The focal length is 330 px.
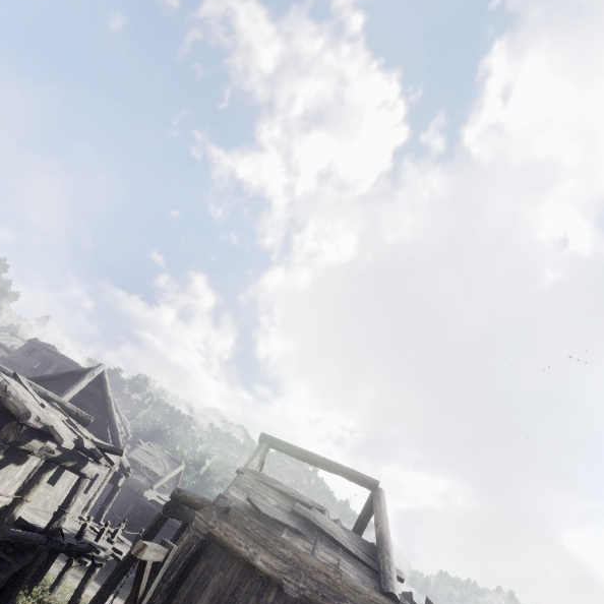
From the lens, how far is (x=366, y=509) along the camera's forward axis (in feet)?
42.3

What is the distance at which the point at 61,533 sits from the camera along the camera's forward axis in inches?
484

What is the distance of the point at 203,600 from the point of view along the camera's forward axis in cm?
738

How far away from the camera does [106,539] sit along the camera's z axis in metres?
15.2

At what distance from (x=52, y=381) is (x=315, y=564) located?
18966 millimetres

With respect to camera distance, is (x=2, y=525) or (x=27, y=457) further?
(x=27, y=457)

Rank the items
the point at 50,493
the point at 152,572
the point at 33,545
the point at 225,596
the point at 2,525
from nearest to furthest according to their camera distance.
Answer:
the point at 152,572, the point at 225,596, the point at 2,525, the point at 33,545, the point at 50,493

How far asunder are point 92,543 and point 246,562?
385 inches

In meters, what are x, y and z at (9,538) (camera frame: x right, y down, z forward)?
(-8.48, 6.86, 9.86)

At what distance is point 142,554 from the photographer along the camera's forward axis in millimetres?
5325

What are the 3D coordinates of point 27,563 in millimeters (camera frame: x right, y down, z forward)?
(-8654, 8281, 10753)

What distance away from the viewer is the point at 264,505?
8.91 meters

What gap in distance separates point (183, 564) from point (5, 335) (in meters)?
63.8

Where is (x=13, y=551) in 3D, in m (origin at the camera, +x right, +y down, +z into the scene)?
(-10.96, 9.51, 12.95)

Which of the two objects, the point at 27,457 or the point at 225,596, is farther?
the point at 27,457

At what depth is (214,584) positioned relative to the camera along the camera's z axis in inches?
298

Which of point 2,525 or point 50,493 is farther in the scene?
point 50,493

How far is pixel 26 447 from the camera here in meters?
9.44

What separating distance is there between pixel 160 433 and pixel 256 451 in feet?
137

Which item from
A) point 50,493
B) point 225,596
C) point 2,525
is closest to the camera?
point 225,596

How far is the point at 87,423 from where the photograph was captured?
13.5 meters

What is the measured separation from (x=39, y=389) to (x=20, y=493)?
4.28 m

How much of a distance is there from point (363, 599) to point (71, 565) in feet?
37.9
